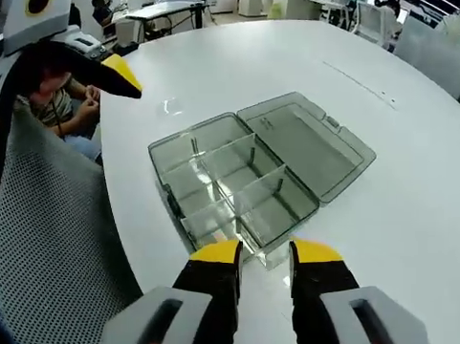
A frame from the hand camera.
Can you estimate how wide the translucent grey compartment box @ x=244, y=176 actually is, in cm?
The translucent grey compartment box @ x=244, y=176: about 17 centimeters.
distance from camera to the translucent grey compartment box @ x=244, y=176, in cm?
I'd say 25 centimeters.
